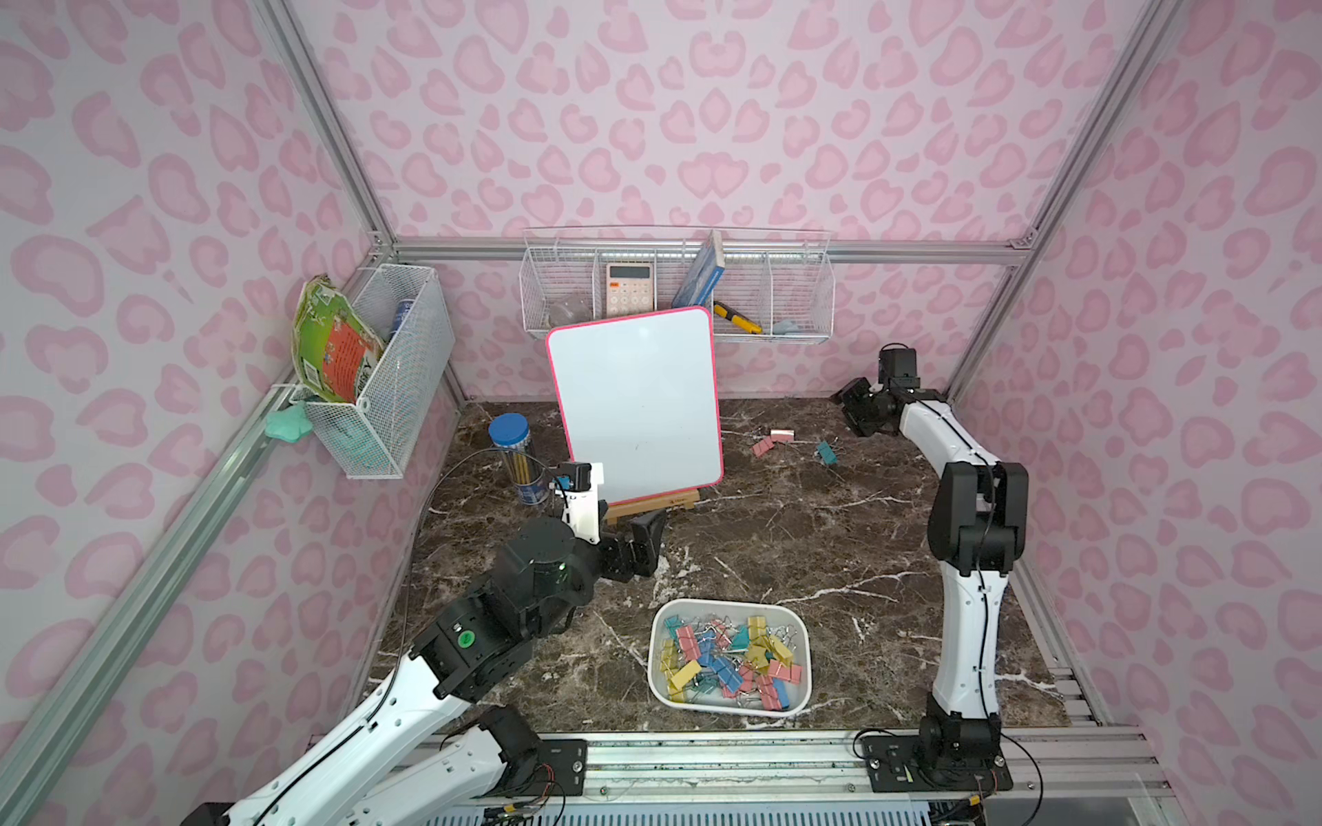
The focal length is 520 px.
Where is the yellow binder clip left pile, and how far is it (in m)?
(678, 674), 0.779 m
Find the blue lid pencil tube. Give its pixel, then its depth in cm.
(510, 433), 90.5 cm
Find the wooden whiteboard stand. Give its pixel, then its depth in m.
(684, 498), 0.990 m
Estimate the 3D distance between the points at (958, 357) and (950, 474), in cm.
70.1
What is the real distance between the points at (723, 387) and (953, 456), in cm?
66.5
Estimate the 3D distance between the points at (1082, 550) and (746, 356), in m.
0.731
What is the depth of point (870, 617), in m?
0.894
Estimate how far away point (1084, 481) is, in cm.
88.8
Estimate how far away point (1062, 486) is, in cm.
93.2
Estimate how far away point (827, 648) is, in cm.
85.9
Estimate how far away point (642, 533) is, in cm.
58.1
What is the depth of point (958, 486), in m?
0.616
